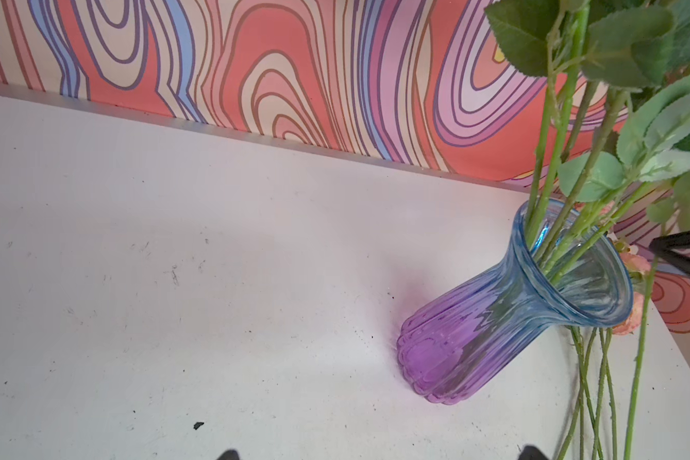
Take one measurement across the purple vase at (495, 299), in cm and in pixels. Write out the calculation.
Physical size: about 22.2 cm
Endpoints: (395, 349), (611, 243)
Apparent size = sqrt((611 - 395)^2 + (349 - 243)^2) = 241 px
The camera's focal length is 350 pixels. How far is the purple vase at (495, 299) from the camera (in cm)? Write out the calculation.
Distance from the camera = focal length * physical size / apparent size = 350 * 22.2 / 241 = 32.2 cm
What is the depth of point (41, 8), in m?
0.37
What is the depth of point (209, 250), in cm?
38.9
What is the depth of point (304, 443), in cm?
32.9
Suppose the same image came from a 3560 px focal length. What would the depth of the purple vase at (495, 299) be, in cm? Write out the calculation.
Distance from the camera = focal length * physical size / apparent size = 3560 * 22.2 / 241 = 327.9 cm
